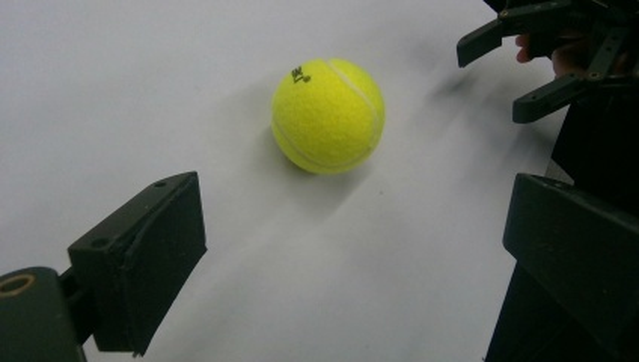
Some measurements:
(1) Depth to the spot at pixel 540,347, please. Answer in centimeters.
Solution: around 22 centimeters
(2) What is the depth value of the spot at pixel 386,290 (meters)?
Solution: around 0.20 meters
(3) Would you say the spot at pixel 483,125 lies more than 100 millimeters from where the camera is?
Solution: yes
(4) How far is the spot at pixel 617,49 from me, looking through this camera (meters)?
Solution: around 0.21 meters
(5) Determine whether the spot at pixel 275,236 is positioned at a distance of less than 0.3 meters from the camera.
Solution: yes
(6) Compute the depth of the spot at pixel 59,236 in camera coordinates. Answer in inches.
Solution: around 6 inches
